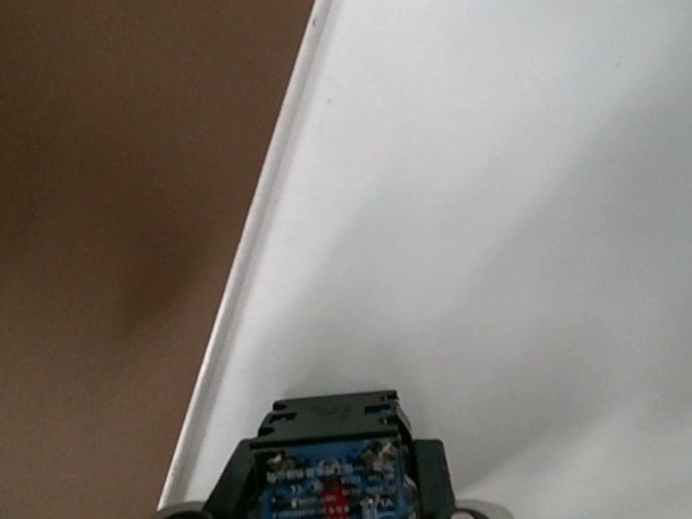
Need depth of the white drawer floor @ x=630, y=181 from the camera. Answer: 200 mm
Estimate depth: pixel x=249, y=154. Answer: 228 mm
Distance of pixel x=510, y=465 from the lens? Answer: 216 mm
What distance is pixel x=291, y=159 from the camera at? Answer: 211 mm
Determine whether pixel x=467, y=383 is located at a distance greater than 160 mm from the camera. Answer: Yes
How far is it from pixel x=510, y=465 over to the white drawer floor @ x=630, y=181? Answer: 107 mm
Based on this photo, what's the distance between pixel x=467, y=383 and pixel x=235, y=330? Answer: 84 mm
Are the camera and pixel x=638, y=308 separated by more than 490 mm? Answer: No
